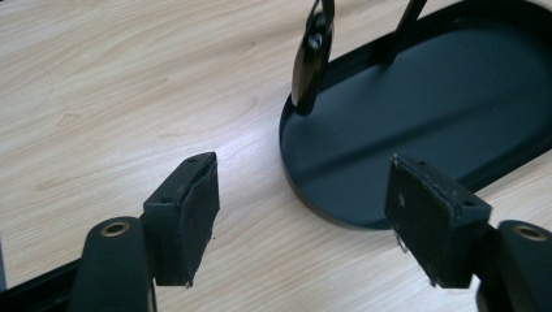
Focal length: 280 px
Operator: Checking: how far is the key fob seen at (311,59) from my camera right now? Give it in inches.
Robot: I'd say 6.6 inches.
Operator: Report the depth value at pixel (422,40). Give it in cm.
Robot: The camera is 28.7 centimeters from pixel (422,40).
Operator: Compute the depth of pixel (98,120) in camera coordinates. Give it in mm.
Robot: The depth is 273 millimeters.
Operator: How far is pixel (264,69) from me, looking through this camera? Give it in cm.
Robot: 28.6 centimeters or so.
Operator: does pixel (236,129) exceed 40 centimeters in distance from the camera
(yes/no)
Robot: No
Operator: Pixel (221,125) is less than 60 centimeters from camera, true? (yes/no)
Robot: Yes
